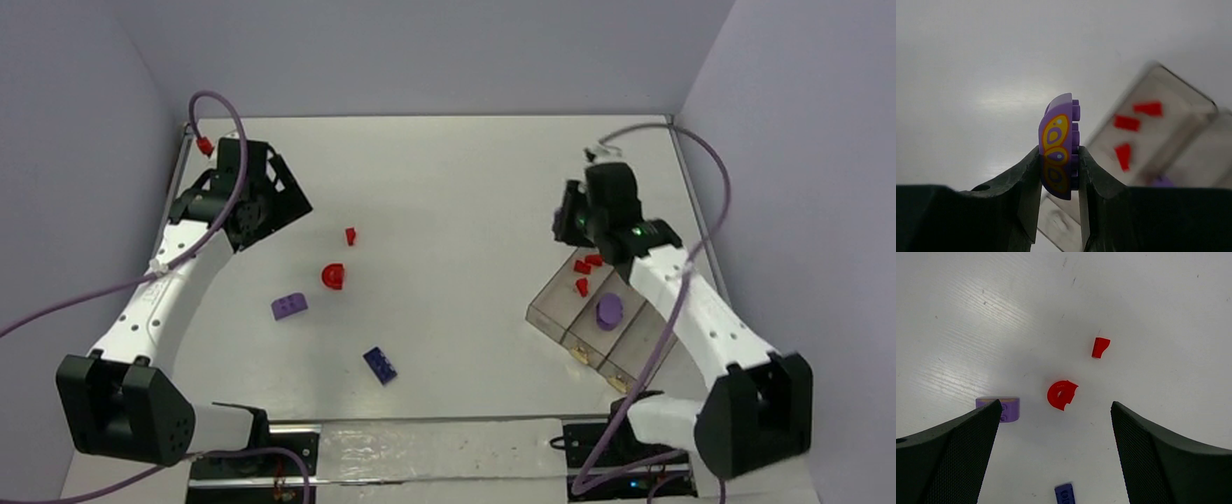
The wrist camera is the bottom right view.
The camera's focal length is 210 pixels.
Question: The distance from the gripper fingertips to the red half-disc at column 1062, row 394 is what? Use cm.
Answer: Estimated at 17.1 centimeters.

